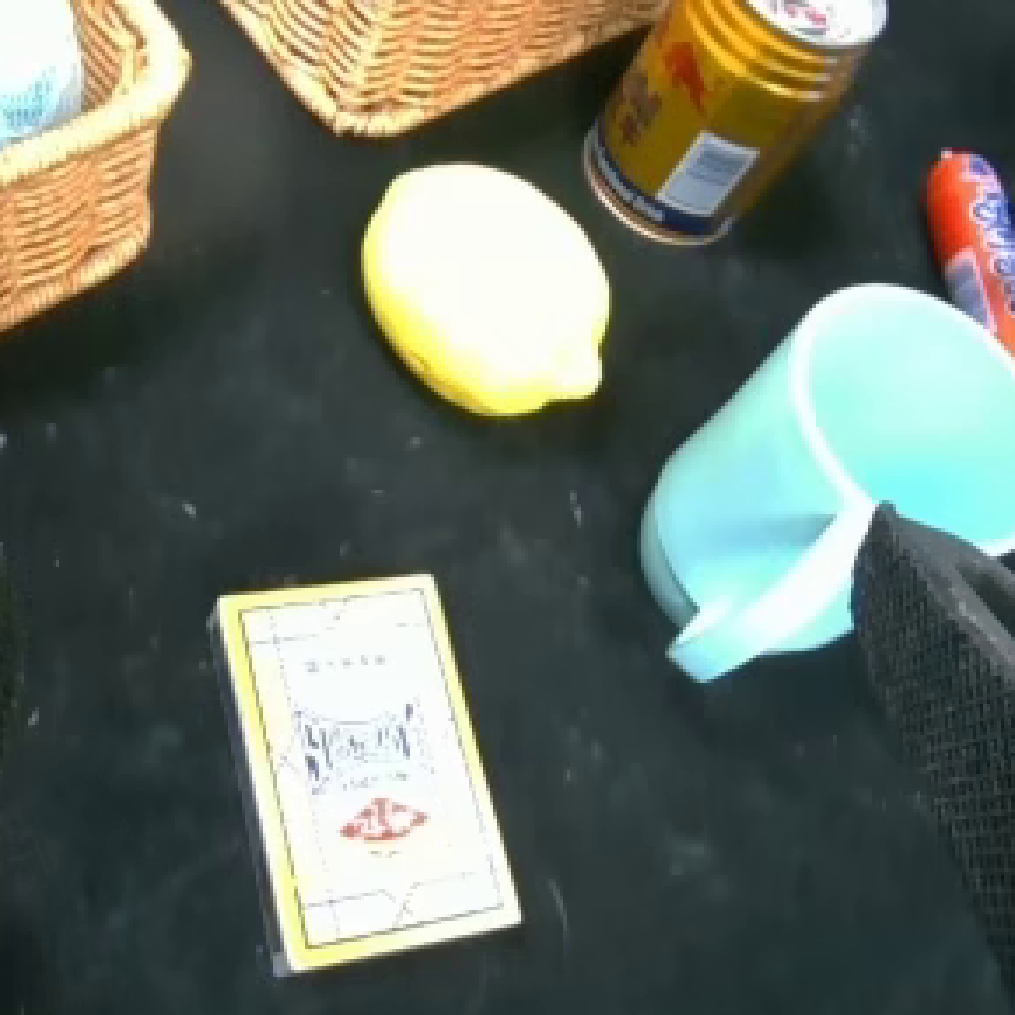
(1) Estimate how far from the lens the box at x=369, y=768 is.
[1] 1216 millimetres [2] 291 millimetres [3] 142 millimetres [4] 595 millimetres
Solution: 2
(2) How long would the box at x=369, y=768 be if I held it up to a ruler?
[1] 45 millimetres [2] 424 millimetres [3] 96 millimetres [4] 201 millimetres
Solution: 3
(3) How wide does the box at x=369, y=768 measure?
[1] 18 millimetres [2] 34 millimetres [3] 63 millimetres [4] 115 millimetres
Solution: 3
